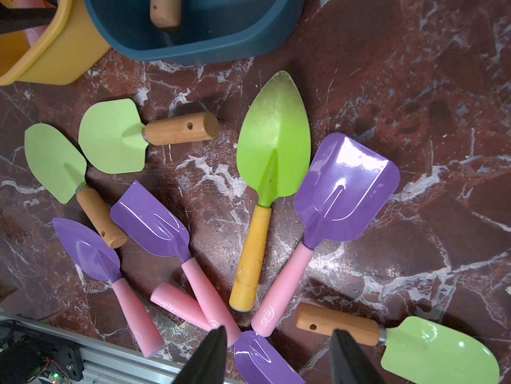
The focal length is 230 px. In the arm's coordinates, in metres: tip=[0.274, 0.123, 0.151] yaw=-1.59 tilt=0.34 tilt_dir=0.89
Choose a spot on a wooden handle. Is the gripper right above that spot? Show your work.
Wooden handle: pixel (194, 127)
Going straight down, the gripper lands at: (317, 226)
Offset right in the picture ≈ -0.108 m
Offset up in the picture ≈ 0.085 m
Picture right, in the arm's axes = (cos(yaw), sin(yaw)) = (cos(-1.59), sin(-1.59)) = (-0.019, -1.000)
Picture up, in the arm's axes = (-sin(yaw), cos(yaw)) = (1.000, -0.019)
Move = offset right · picture right + offset up · picture up = -0.108 · (-0.019, -1.000) + 0.085 · (1.000, -0.019) = (0.087, 0.106) m
New position = tip + move = (0.274, 0.123) + (0.087, 0.106) = (0.361, 0.229) m
Length of the move = √(0.087² + 0.106²) = 0.137 m
Lined up (within 0.02 m)? 0.137 ≥ 0.02, so no
